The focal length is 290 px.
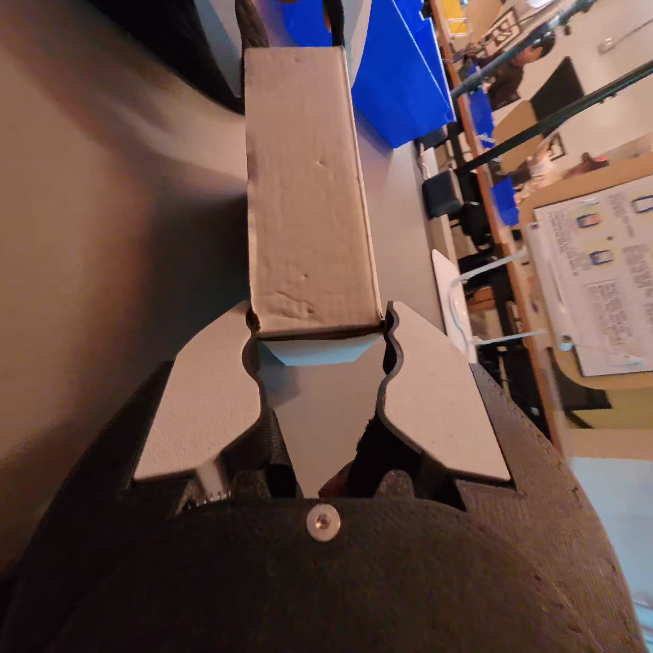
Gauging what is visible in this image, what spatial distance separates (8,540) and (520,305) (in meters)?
1.870

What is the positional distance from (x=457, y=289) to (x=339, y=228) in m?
0.567

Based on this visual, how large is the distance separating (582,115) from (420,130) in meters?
5.079

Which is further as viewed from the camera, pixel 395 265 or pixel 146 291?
pixel 395 265

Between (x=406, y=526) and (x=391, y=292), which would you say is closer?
(x=406, y=526)

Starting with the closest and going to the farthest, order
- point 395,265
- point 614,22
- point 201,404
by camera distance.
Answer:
point 201,404 < point 395,265 < point 614,22

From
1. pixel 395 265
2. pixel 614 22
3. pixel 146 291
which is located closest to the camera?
pixel 146 291

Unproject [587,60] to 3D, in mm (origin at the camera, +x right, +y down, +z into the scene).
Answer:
(3405, -3474, 3776)

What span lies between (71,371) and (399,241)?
42.2 cm

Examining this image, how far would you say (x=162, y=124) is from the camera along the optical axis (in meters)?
0.181

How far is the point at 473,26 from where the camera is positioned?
212.4cm

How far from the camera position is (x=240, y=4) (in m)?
0.233

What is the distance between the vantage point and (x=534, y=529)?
0.054 meters

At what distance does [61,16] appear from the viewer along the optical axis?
149 mm

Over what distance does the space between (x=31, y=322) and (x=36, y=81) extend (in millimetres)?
118

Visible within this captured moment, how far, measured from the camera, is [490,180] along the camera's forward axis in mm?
1871

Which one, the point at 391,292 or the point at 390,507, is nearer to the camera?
the point at 390,507

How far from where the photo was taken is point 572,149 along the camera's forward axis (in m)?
3.730

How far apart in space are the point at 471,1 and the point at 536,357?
261.6 centimetres

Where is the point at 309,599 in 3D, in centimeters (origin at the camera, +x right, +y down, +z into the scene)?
(-0.3, 3.9, 4.2)

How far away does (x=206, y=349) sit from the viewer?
3.74 inches

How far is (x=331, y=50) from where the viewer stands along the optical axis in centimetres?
14.6

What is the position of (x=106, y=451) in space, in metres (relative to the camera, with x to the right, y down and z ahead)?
(-0.049, 0.028, 0.064)
